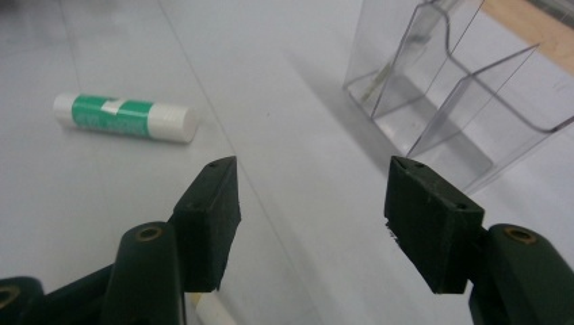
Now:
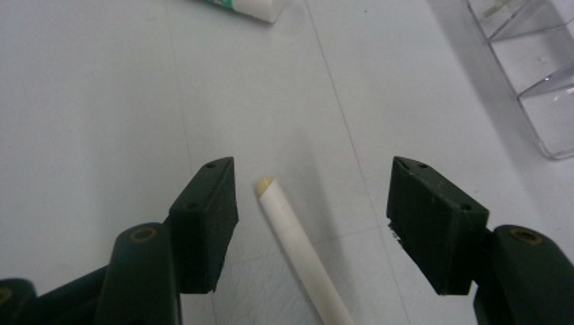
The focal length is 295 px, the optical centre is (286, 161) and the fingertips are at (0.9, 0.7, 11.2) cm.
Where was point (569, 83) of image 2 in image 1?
[440, 139]
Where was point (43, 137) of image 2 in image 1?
out of view
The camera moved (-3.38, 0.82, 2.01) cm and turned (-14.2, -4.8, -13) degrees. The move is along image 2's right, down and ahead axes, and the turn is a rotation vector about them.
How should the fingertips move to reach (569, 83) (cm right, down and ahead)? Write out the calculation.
In image 1: (440, 139)
Lens distortion: small
Corrected for the turn = (440, 139) rotated by (14.2, 4.8, 13) degrees = (489, 102)
Shift in x = 489 - 569 = -80 px
Pixels from centre = 489 - 286 = 203 px
Depth = (focal length × move right - pixels from centre × move ahead) / shift = (295 × (-3.38) - 203 × 2.01) / (-80) = (-997.1 - 408.03) / (-80) = -1405.13 / (-80) = 17.6 cm
Right of the camera = (x - centre x) × depth / focal length = (569 - 286) × 17.6 / 295 = 16.9 cm
Down from the camera = (y - centre y) × depth / focal length = (83 - 161) × 17.6 / 295 = -4.7 cm
Offset = (right, down, depth) - fingertips = (16.9, -4.7, 17.6) - (0.9, 0.7, 11.2) = (16.0, -5.4, 6.4) cm
Between the fingers? no
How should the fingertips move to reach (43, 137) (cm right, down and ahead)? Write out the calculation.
In image 1: out of view, so can't triangulate
Estimated depth ≈ 16.8 cm
Right of the camera ≈ -14.0 cm
Down from the camera ≈ -1.4 cm
Offset = (right, down, depth) - fingertips = (-14.0, -1.4, 16.8) - (0.9, 0.7, 11.2) = (-14.9, -2.1, 5.6) cm
Between the fingers? no
